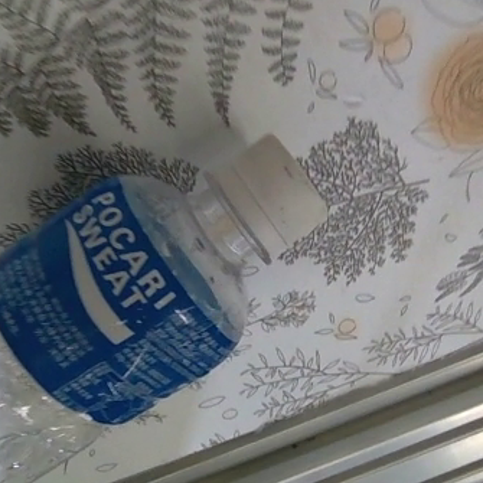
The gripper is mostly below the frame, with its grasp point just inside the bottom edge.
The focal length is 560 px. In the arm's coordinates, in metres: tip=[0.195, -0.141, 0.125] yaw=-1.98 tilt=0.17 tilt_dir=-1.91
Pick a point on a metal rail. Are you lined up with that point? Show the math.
Metal rail: pixel (348, 453)
Going straight down, the gripper lands at: (168, 313)
Offset right in the image ≈ 0.086 m
Offset up in the image ≈ -0.124 m
Image right, in the arm's axes = (cos(yaw), sin(yaw)) = (cos(-1.98), sin(-1.98)) = (-0.398, -0.917)
Image up, in the arm's axes = (-sin(yaw), cos(yaw)) = (0.917, -0.398)
Move = offset right × image right + offset up × image up = 0.086 × (-0.398, -0.917) + (-0.124) × (0.917, -0.398) = (-0.148, -0.030) m
Goal = tip + move = (0.195, -0.141) + (-0.148, -0.030) = (0.047, -0.171) m
Distance to move = √((-0.148)² + (-0.030)²) = 0.151 m
Lined up (within 0.02 m)? 0.151 ≥ 0.02, so no
